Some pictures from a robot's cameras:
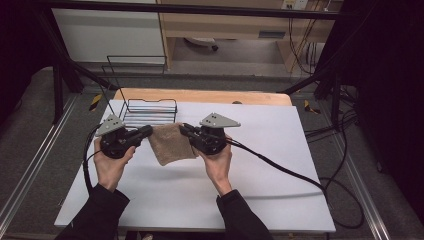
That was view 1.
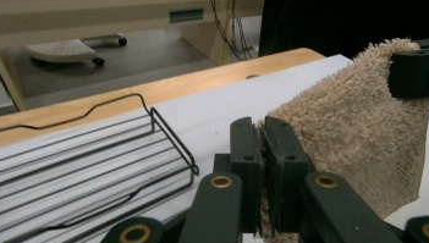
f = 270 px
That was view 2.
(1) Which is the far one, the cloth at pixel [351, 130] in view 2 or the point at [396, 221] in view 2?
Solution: the point at [396, 221] in view 2
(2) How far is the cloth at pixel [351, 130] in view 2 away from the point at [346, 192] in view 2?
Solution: 8.3 centimeters
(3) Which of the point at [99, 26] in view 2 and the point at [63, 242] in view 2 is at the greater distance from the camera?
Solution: the point at [99, 26] in view 2
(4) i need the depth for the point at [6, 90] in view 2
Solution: 123.6 centimeters
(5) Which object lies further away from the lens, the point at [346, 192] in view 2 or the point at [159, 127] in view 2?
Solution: the point at [159, 127] in view 2
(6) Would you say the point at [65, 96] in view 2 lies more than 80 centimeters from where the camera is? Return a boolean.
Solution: true
